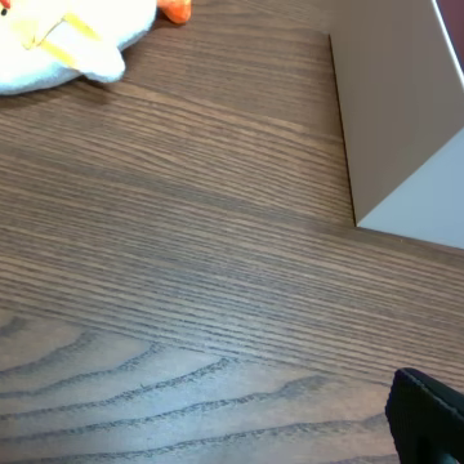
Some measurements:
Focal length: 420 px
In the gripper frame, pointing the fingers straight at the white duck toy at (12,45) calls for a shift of 0.09 m left and 0.06 m up.
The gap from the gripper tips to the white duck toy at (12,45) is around 0.20 m.
